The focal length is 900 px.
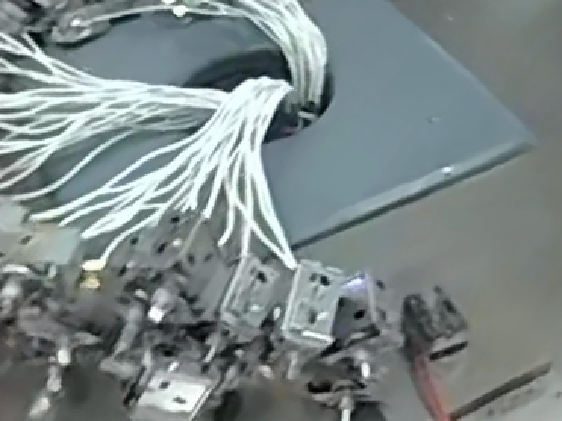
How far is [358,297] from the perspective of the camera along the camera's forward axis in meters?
0.465

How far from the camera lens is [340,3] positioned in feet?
2.588

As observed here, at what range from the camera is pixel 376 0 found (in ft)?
2.569

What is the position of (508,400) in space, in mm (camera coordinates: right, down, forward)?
(124, 103, 493)

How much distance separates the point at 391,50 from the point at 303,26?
0.411 ft

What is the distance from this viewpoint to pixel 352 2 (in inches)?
30.96

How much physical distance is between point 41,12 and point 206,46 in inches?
5.92

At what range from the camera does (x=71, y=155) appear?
65.8 centimetres

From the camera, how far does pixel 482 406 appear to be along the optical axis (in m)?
0.492

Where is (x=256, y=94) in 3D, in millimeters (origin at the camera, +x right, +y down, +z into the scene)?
(-16, -80, 617)

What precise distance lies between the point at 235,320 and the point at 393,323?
79 millimetres

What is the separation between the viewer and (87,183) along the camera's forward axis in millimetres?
662

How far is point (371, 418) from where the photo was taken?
19.40 inches

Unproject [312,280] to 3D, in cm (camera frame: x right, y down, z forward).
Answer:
(1.6, 3.3, 43.1)

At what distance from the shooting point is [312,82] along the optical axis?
0.689m

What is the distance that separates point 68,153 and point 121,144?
1.49 inches

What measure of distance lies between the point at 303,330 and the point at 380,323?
0.165 feet
